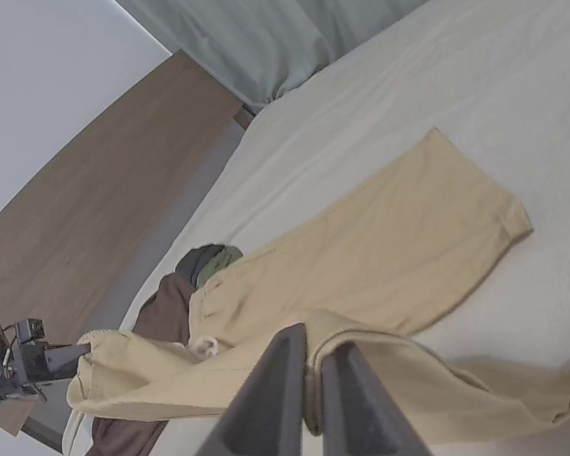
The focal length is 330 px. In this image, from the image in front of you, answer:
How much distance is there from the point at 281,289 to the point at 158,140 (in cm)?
95.4

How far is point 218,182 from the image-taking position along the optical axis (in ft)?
3.763

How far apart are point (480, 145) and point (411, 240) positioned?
5.65 inches

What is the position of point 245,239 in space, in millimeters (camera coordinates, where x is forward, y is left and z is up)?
(689, 82, -24)

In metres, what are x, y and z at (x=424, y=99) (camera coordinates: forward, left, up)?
(0.500, -0.240, 0.214)

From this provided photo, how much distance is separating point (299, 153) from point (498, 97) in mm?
480

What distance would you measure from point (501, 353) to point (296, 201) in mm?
459

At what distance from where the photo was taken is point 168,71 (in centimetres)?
126.1

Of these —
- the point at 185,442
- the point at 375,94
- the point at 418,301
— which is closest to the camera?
the point at 418,301

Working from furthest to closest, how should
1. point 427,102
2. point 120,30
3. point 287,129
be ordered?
point 120,30, point 287,129, point 427,102

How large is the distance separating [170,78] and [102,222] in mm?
668

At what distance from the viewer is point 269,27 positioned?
3.689 feet

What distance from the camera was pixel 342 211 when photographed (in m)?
0.489

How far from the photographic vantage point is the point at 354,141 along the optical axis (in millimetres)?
599

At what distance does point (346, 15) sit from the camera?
99.1 centimetres

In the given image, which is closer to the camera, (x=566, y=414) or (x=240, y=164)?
(x=566, y=414)

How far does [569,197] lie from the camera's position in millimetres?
224

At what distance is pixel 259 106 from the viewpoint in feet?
4.696

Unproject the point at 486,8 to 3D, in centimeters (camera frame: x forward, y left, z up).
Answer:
(51.5, -42.9, 44.7)

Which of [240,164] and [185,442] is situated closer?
[185,442]

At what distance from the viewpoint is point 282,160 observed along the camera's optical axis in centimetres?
82.1

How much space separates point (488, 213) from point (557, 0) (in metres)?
0.435

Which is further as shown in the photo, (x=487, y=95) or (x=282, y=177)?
(x=282, y=177)
